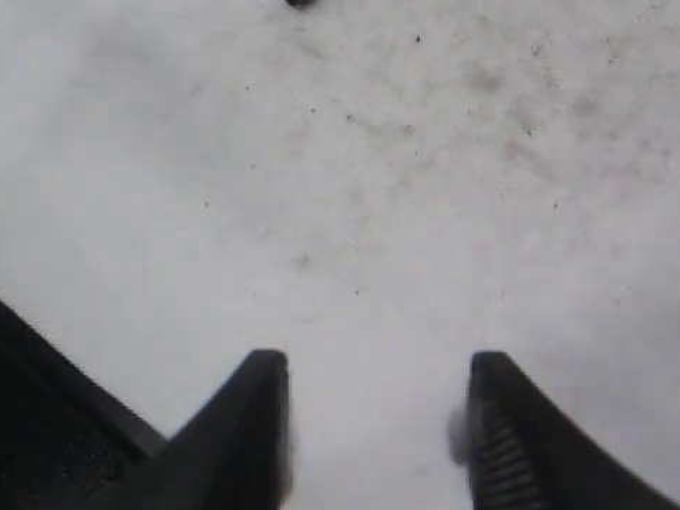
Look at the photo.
**What's the camera's distance to point (529, 29) (centimetres)? Digits only.**
34.0

**If I drew a straight line from point (593, 71) to point (322, 465), how long would it be (centimetres)? Digits only.**
23.8

**How far do you reckon point (529, 29) is from point (662, 151) (centimetres)? Digits only.**
8.9

**What's the depth of point (593, 71) in this frame (centimetres)? Digits only.**
33.0

**Hey, which is nearer the camera, point (416, 397) or point (161, 19)?**
point (416, 397)

